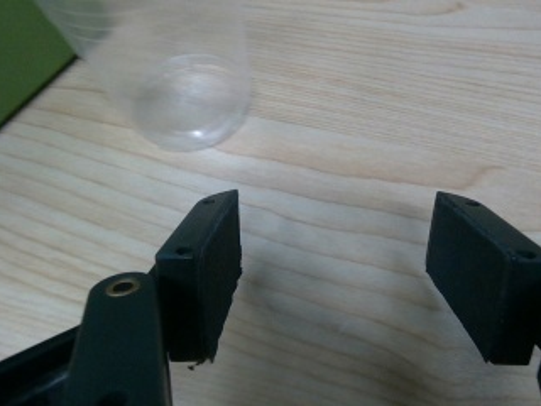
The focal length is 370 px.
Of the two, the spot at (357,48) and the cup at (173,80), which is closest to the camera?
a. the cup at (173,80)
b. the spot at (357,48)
a
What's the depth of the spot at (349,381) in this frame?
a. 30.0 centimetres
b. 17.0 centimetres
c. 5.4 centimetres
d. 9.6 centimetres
d
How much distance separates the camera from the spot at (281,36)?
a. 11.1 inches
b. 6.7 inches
b
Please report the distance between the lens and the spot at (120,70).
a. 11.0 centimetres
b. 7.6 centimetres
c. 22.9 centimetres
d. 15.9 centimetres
a
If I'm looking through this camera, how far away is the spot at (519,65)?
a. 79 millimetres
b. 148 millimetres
b
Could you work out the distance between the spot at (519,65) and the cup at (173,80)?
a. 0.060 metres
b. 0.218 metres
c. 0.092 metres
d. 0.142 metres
d
